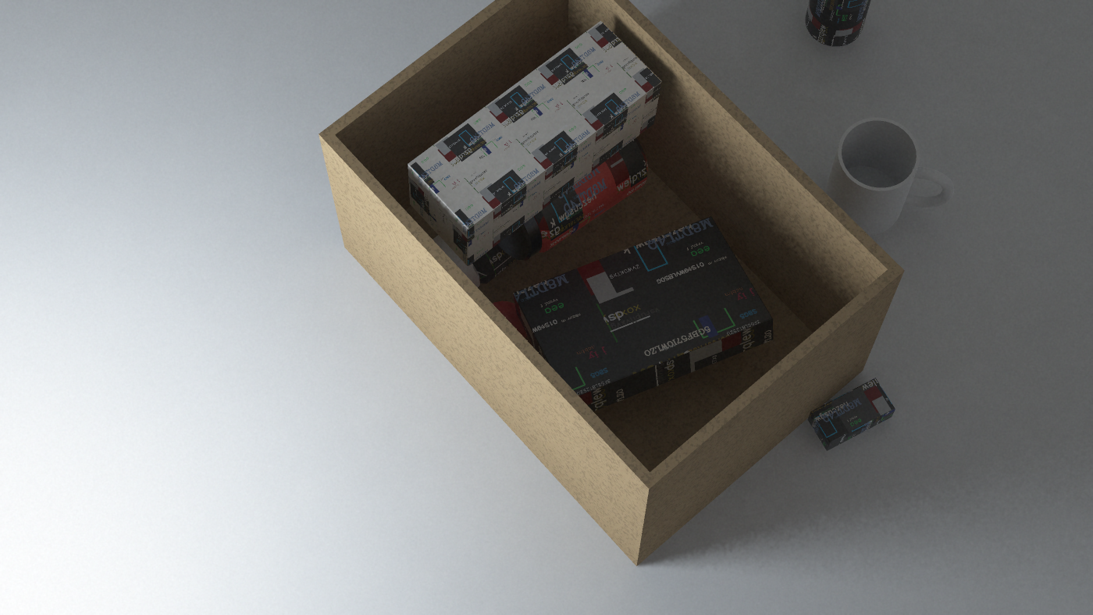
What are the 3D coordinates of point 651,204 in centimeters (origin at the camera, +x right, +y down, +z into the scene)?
(9.2, -9.0, 180.3)

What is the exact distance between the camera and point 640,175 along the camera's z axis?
170.8 centimetres

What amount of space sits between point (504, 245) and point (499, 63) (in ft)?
0.499

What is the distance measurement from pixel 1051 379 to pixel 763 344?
0.246 meters

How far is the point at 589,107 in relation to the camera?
1611 mm

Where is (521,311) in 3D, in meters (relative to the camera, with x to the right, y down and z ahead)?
(-0.021, 0.003, 1.692)

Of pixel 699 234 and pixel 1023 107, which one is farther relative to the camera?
pixel 1023 107

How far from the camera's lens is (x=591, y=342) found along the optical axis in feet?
5.451

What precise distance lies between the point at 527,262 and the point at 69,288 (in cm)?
39.7

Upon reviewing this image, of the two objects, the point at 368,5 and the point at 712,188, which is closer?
the point at 712,188

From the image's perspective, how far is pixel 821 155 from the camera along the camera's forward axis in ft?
5.986

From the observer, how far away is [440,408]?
1736 mm

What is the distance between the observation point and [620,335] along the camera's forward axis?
65.46 inches

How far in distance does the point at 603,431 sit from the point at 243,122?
1.732 ft

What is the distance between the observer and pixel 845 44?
6.097 ft

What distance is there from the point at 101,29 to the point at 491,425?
1.720 ft

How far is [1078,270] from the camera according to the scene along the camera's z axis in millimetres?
1783

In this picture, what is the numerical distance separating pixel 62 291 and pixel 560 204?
0.451 m

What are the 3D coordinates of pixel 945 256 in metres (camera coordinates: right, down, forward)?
(0.347, -0.045, 1.788)

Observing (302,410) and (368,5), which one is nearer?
(302,410)

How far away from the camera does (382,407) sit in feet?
5.698
